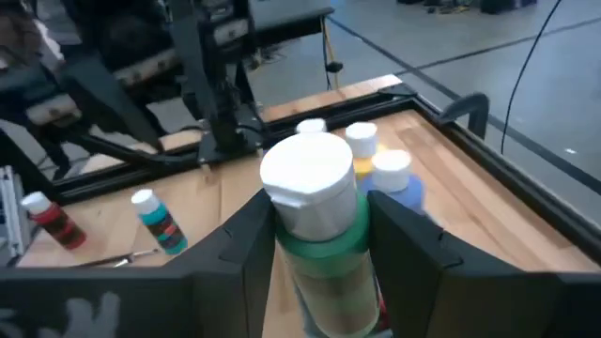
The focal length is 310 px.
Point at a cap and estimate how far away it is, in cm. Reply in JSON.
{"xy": [362, 130], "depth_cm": 26.6}
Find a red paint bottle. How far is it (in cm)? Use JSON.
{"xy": [49, 215], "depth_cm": 43.9}
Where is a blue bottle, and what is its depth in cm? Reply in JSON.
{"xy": [153, 214], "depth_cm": 38.1}
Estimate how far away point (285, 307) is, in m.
0.328
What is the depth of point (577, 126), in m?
1.720
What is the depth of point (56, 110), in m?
0.210
